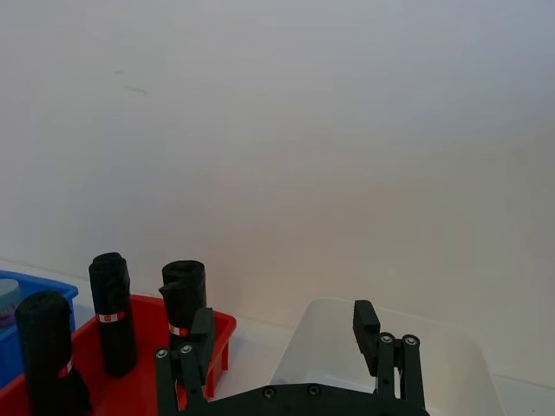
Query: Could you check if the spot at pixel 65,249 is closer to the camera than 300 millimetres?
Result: No.
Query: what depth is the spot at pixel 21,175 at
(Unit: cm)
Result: Estimated at 61.3 centimetres.
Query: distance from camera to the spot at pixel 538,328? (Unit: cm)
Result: Roughly 43.8 centimetres from the viewpoint.
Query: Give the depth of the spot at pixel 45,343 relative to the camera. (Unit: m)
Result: Roughly 0.303 metres.
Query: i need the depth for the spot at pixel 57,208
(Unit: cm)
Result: It's about 61.5 centimetres away.
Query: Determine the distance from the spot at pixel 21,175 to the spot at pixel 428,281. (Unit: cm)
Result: About 70.4 centimetres apart.
